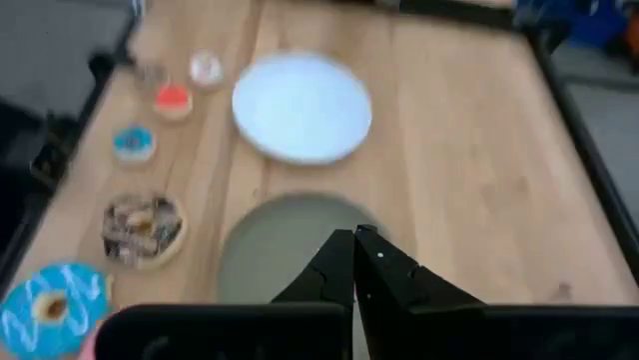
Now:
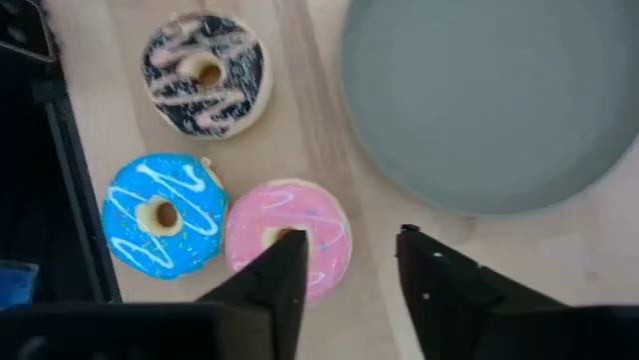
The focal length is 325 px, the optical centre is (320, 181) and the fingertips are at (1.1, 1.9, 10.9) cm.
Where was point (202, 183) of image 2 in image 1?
[98, 291]
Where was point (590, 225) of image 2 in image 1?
out of view
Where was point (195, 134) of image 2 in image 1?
[113, 259]
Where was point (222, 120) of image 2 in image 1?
[135, 256]
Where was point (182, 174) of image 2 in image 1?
[88, 281]
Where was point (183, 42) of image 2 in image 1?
[139, 207]
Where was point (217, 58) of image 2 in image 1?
[153, 221]
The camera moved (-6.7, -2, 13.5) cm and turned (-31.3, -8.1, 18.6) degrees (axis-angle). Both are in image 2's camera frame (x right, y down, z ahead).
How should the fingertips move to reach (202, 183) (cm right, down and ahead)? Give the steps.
Match in image 1: (98, 291)
Lens distortion: small, but the parallax is too slight for a reliable depth
Depth: about 19.5 cm
Right of the camera = (x - centre x) * depth / focal length = (202 - 320) * 19.5 / 325 = -7.1 cm
Down from the camera = (y - centre y) * depth / focal length = (183 - 181) * 19.5 / 325 = 0.1 cm
Offset = (right, down, depth) - fingertips = (-7.1, 0.1, 19.5) - (1.1, 1.9, 10.9) = (-8.2, -1.8, 8.6) cm
If I closed now, would that point be between the fingertips? no
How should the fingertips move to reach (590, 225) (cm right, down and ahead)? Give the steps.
Match in image 1: out of view, so can't triangulate
Depth: about 21.1 cm
Right of the camera: about 17.8 cm
Down from the camera: about 2.9 cm
Offset = (right, down, depth) - fingertips = (17.8, 2.9, 21.1) - (1.1, 1.9, 10.9) = (16.7, 1.0, 10.2) cm
If I closed now, would that point be between the fingertips? no
